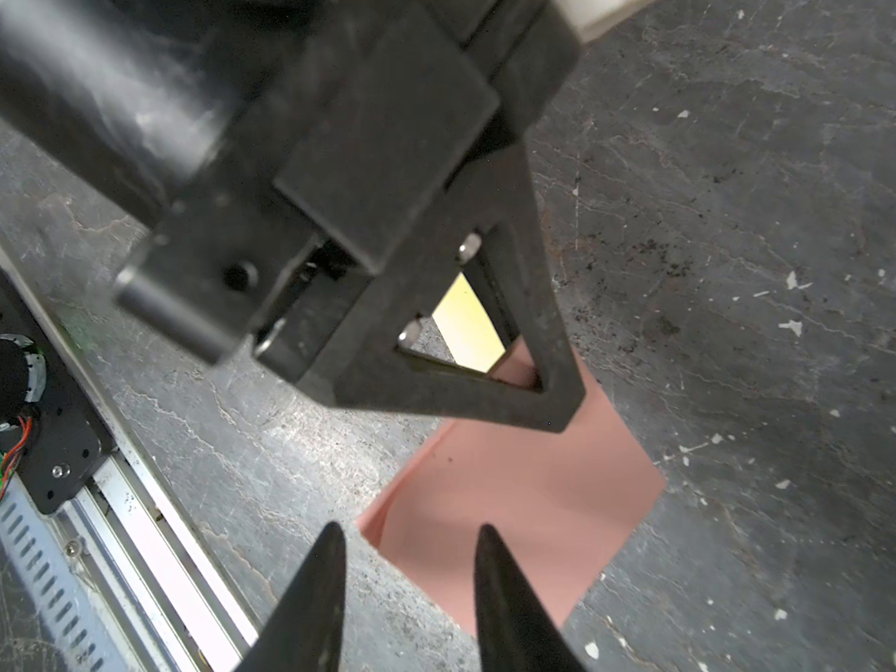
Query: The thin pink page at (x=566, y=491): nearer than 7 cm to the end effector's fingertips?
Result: yes
